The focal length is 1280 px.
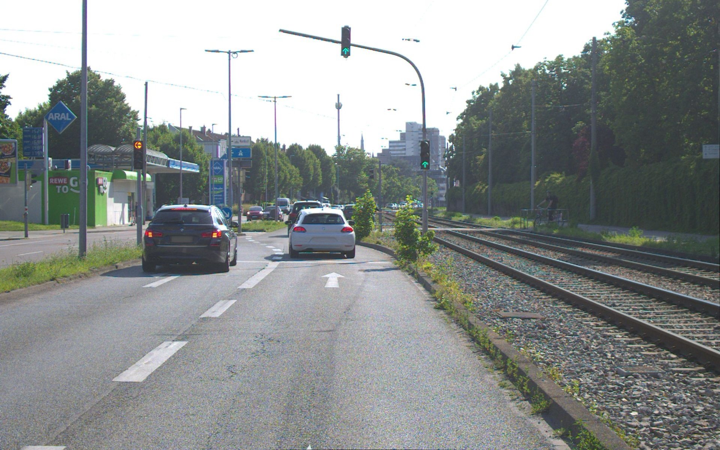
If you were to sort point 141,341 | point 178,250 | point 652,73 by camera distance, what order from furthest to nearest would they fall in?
point 652,73 > point 178,250 > point 141,341

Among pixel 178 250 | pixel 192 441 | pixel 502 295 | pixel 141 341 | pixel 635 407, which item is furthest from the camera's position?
pixel 178 250

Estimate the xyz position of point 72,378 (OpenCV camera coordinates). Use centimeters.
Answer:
(-259, 142, 1168)

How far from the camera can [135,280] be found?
2631 cm

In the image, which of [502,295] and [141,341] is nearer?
[141,341]

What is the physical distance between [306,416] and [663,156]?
184 feet

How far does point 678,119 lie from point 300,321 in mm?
49329

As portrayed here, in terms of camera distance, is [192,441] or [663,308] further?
[663,308]

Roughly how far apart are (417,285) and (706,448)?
17126 millimetres

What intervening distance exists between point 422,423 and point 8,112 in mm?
72840

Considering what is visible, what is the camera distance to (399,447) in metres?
8.48

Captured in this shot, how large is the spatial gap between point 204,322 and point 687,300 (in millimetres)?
8171

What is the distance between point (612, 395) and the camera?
33.8 feet

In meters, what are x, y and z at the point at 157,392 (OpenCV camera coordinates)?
(-1.68, 1.43, 10.80)

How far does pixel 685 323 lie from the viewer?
56.8 feet

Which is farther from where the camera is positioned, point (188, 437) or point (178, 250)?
point (178, 250)

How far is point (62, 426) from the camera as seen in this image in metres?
9.14

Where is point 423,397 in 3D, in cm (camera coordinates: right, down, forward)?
(54, 145, 1057)

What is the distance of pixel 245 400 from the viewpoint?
1028 cm

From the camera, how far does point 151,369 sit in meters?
12.2

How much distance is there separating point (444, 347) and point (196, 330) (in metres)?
3.40

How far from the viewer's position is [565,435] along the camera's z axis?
8.89 meters

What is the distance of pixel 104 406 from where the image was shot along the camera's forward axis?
10092 millimetres
